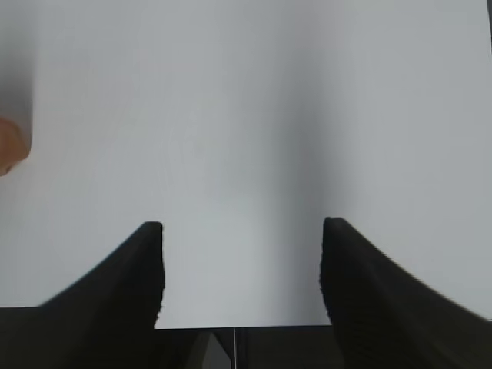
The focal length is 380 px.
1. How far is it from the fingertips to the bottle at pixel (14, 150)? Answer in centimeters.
About 34.6 cm
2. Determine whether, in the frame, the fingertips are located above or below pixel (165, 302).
Above
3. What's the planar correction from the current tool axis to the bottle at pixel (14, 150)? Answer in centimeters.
Left: 22.3 cm, down: 6.4 cm
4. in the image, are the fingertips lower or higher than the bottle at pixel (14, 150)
Lower
